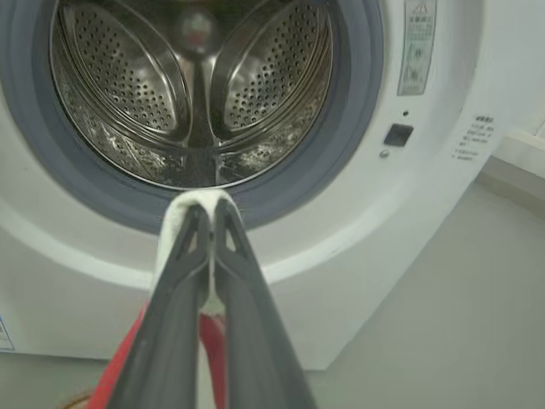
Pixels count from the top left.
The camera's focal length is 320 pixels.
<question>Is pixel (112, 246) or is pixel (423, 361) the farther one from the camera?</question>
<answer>Pixel (423, 361)</answer>
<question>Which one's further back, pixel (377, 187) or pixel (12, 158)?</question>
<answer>Pixel (377, 187)</answer>
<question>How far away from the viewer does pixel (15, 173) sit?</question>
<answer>About 297 millimetres</answer>
